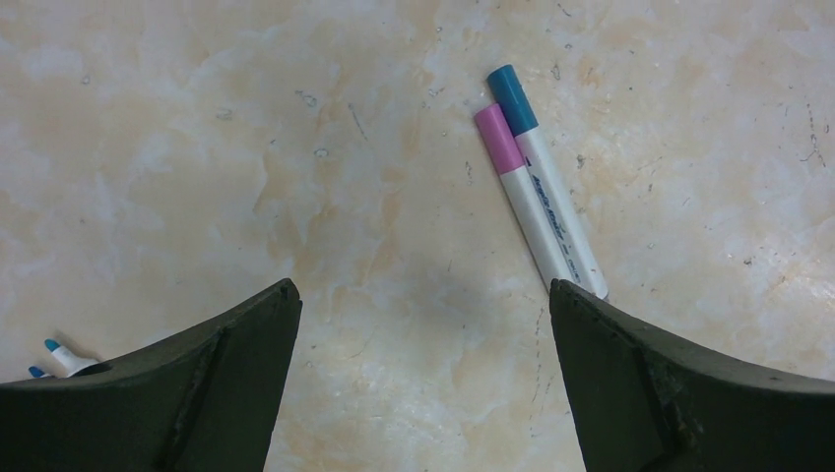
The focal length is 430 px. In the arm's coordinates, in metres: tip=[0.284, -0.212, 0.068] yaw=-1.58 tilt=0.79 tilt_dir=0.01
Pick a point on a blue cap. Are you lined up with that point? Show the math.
Blue cap: at (505, 88)
Where the gripper would land if it went straight down: (426, 267)
Offset right in the picture ≈ 0.035 m
Offset up in the picture ≈ 0.082 m
Picture right, in the arm's axes = (cos(yaw), sin(yaw)) = (cos(-1.58), sin(-1.58)) = (-0.009, -1.000)
Picture up, in the arm's axes = (-sin(yaw), cos(yaw)) = (1.000, -0.009)
Move = offset right × picture right + offset up × picture up = 0.035 × (-0.009, -1.000) + 0.082 × (1.000, -0.009) = (0.082, -0.036) m
Goal = tip + move = (0.284, -0.212) + (0.082, -0.036) = (0.366, -0.248) m
Length of the move = √(0.082² + (-0.036)²) = 0.090 m
Lined up (within 0.02 m)? 0.090 ≥ 0.02, so no
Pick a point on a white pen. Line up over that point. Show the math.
White pen: at (548, 186)
Where the gripper would land if it went straight down: (426, 267)
Offset right in the picture ≈ 0.056 m
Offset up in the picture ≈ 0.039 m
Picture right, in the arm's axes = (cos(yaw), sin(yaw)) = (cos(-1.58), sin(-1.58)) = (-0.009, -1.000)
Picture up, in the arm's axes = (-sin(yaw), cos(yaw)) = (1.000, -0.009)
Move = offset right × picture right + offset up × picture up = 0.056 × (-0.009, -1.000) + 0.039 × (1.000, -0.009) = (0.038, -0.056) m
Goal = tip + move = (0.284, -0.212) + (0.038, -0.056) = (0.322, -0.268) m
Length of the move = √(0.038² + (-0.056)²) = 0.068 m
Lined up to begin with (within 0.02 m)? 0.068 ≥ 0.02, so no
